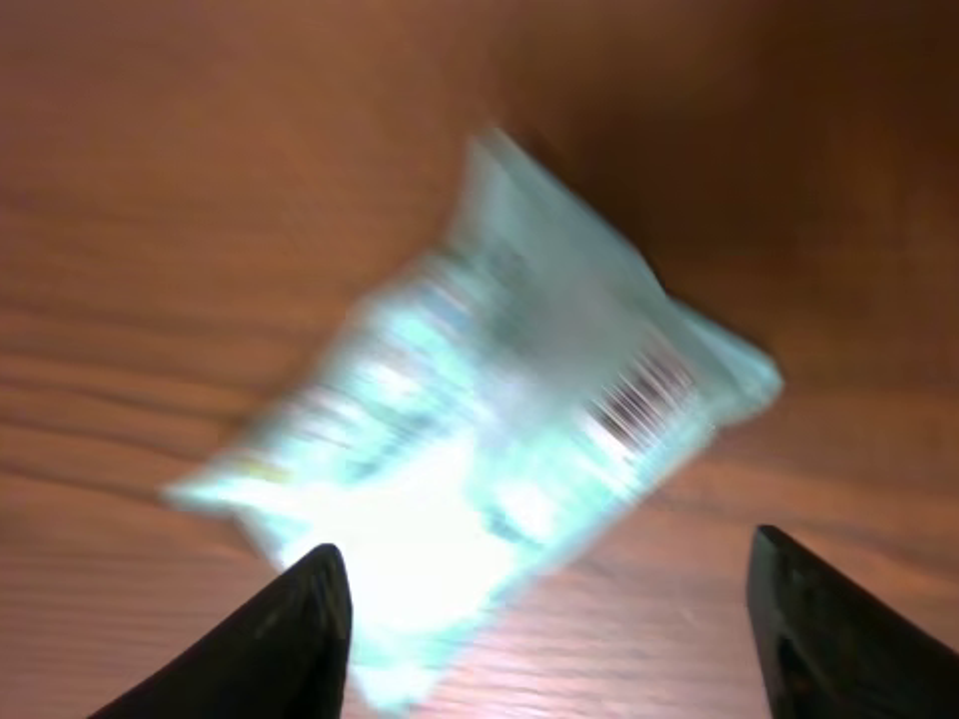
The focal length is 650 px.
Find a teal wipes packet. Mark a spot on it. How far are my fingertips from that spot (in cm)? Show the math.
Where the fingertips would meet: pixel (530, 594), depth: about 9.5 cm
Teal wipes packet: pixel (522, 386), depth: about 16.7 cm
Forward = object depth - fingertip depth = 16.7 - 9.5 = 7.2 cm
Right of the fingertips: about -0.2 cm
Down from the fingertips: about -2.7 cm
Total distance = sqrt(forward^2 + right^2 + down^2) = sqrt(7.2^2 + (-0.2)^2 + (-2.7)^2) = 7.7 cm
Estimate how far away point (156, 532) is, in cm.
18.0
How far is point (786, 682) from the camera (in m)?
0.07
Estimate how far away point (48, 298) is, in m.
0.18
